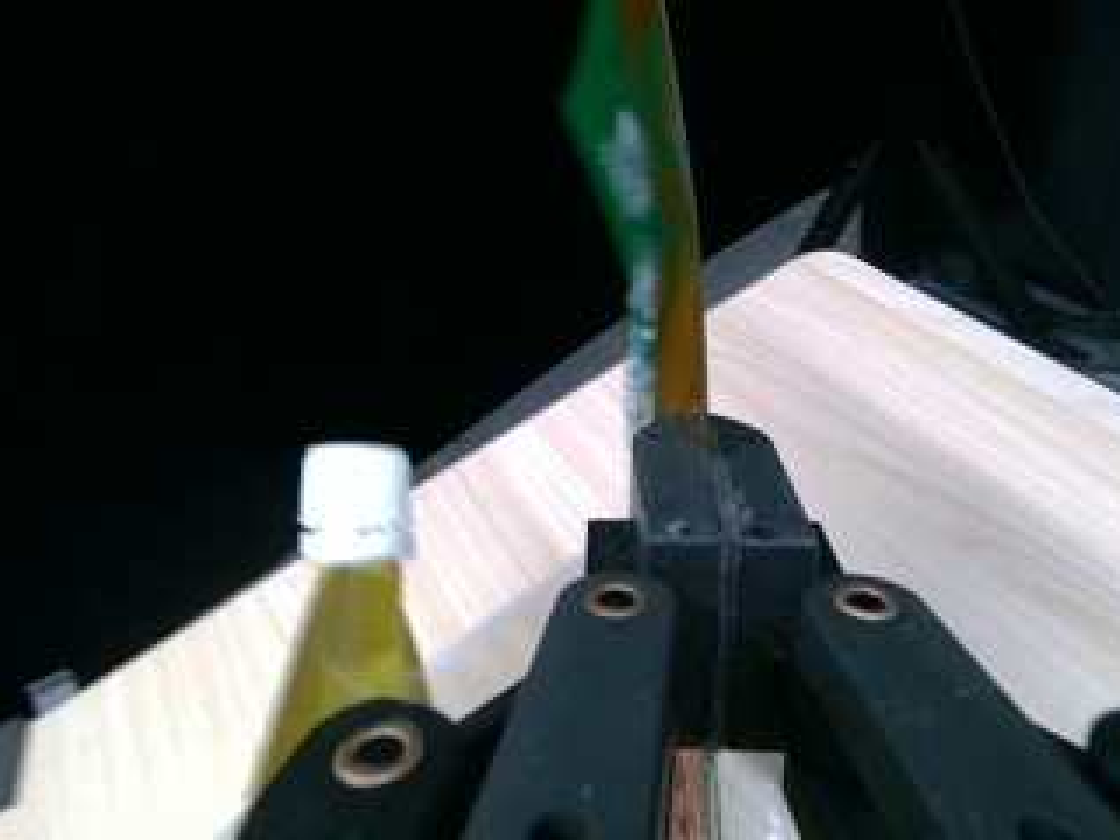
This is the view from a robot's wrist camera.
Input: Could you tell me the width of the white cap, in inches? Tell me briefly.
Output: About 0.7 in.
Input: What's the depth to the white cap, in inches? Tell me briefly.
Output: Approximately 5.6 in.
